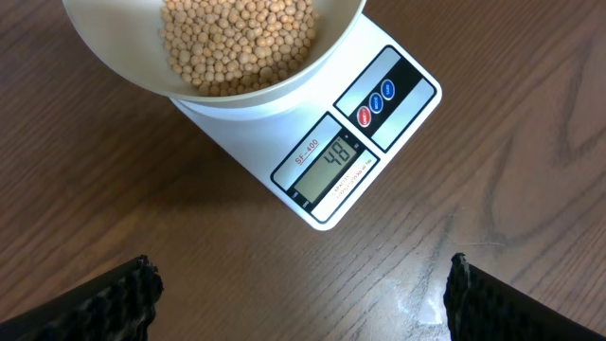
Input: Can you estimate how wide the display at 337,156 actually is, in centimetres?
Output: about 2.0 cm
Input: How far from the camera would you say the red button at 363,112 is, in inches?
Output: about 9.5 in
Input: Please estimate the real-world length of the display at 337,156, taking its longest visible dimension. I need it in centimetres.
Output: about 5.3 cm
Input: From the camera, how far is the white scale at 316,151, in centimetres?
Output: about 23.7 cm
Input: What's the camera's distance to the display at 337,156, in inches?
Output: about 9.4 in
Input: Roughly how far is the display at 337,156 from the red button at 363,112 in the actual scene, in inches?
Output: about 1.6 in
